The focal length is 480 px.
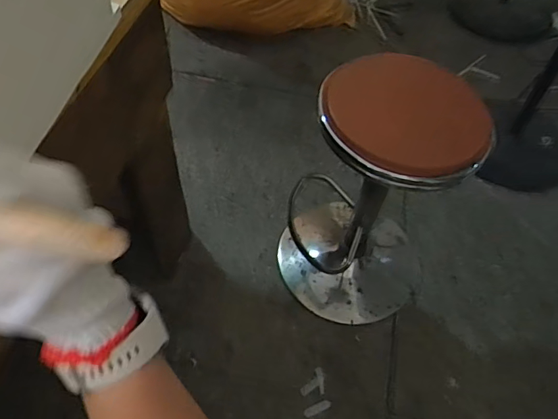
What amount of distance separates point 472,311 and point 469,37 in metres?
1.157

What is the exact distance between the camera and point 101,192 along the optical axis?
74.2 cm

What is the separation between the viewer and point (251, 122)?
1.567 meters

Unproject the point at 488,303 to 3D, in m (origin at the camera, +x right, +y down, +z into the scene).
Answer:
(0.520, 0.233, 1.196)

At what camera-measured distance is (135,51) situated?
0.722m

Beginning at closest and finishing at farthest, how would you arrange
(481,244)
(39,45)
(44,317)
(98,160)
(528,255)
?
1. (44,317)
2. (39,45)
3. (98,160)
4. (528,255)
5. (481,244)

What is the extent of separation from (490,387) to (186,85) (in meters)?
1.284

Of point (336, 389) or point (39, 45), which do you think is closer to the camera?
point (39, 45)

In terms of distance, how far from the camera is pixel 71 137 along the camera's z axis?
2.106 ft

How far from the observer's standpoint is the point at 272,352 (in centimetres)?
114.4

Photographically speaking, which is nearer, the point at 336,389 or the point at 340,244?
the point at 336,389

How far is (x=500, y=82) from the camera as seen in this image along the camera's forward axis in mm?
1680

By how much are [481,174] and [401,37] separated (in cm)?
57.2

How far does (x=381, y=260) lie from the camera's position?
1.201m

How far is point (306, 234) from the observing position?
1.281 metres

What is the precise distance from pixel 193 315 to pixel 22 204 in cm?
103.1

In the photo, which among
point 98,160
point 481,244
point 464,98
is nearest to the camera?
point 98,160

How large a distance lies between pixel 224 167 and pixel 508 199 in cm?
81.8

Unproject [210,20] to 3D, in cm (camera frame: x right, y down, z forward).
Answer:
(-24.1, -66.1, 168.9)

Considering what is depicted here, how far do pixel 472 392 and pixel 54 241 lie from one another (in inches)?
46.76

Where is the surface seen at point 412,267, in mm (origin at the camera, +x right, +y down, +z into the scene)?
(356, 154, 1286)

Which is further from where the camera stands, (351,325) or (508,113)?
(508,113)

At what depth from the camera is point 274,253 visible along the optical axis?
1.282 m
